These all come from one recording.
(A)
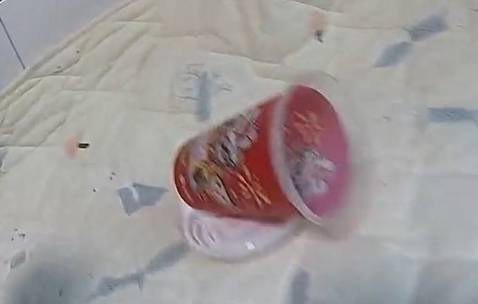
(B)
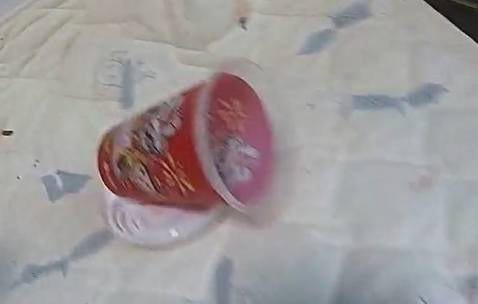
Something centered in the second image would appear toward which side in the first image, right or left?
right
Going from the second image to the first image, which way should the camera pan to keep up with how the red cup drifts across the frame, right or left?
right
